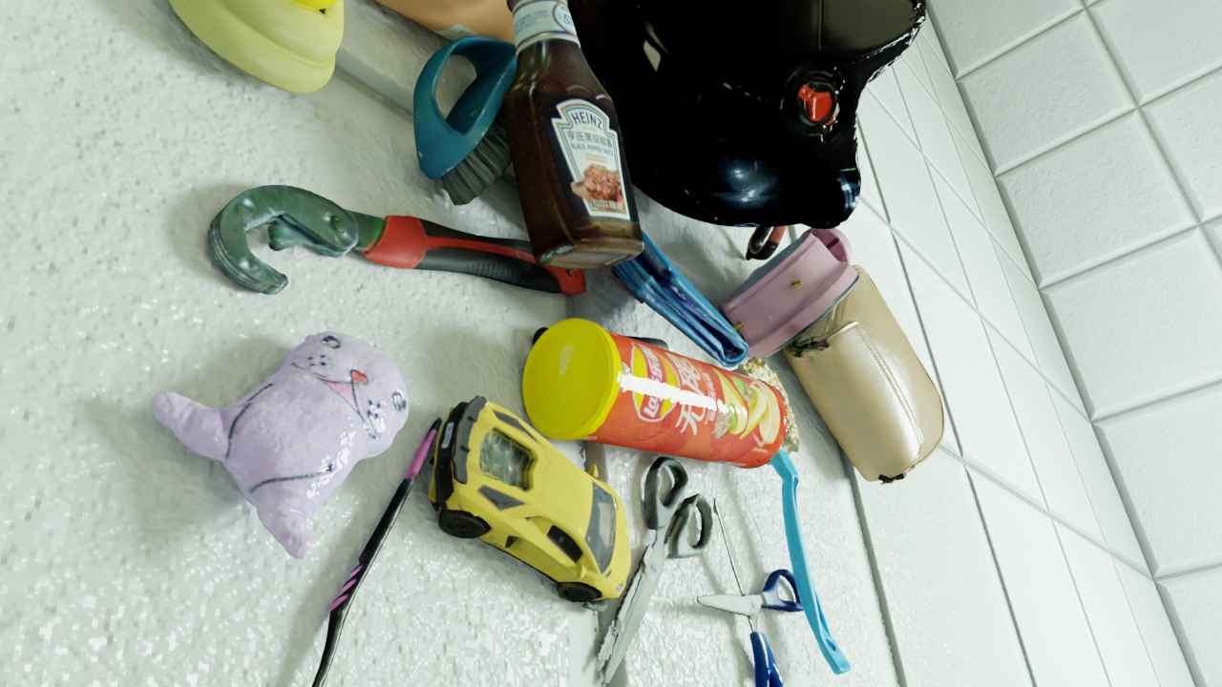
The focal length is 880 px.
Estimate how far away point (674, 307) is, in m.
0.600
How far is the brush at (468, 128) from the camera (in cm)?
55.1
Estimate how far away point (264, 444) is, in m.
0.356
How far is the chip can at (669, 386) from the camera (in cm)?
58.1
